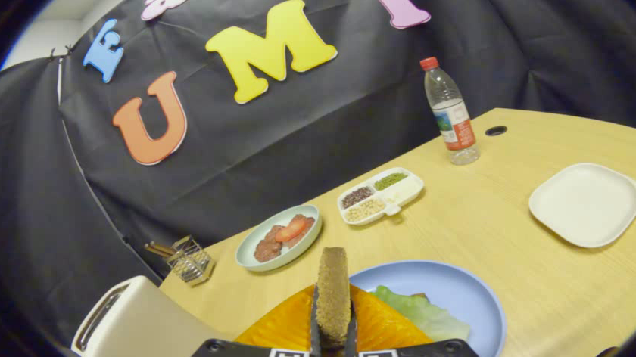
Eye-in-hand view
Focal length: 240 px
<question>Guess how far the light blue round plate located at (464, 302) is from the lens. Give it in centimetres. Digits only.</question>
<answer>15.4</answer>
<question>Which is closer: the bread slice located at (332, 295), the point at (360, 97)?</question>
<answer>bread slice located at (332, 295)</answer>
<question>Depth of the point at (210, 152) from the viewer, in centimetres? Digits only.</question>
<answer>73.0</answer>
<question>Which one is less deep in the scene, the point at (387, 99) or the point at (525, 263)?</question>
<answer>point at (525, 263)</answer>
<question>Which is nearer in depth, the point at (360, 55) or the point at (273, 243)?</question>
<answer>point at (273, 243)</answer>
